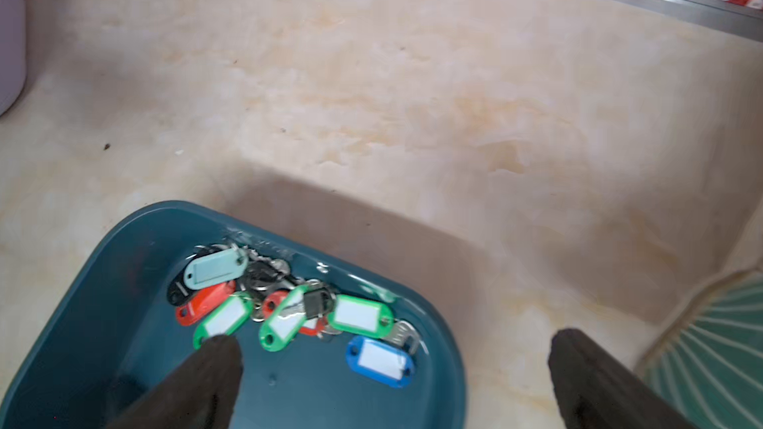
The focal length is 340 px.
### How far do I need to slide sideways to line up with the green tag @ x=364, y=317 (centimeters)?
left: 2.1

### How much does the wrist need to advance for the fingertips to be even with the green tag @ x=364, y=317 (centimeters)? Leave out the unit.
10.9

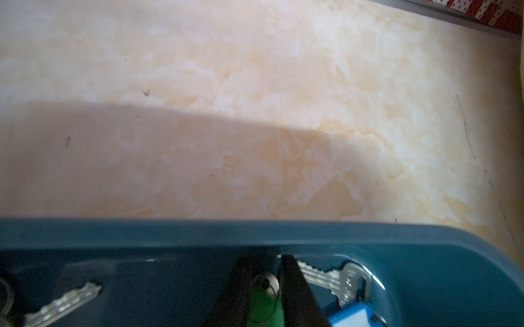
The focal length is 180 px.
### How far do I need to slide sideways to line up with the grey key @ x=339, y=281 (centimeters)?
right: 4.4

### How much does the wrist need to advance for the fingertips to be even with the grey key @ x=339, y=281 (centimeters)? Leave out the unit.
0.5

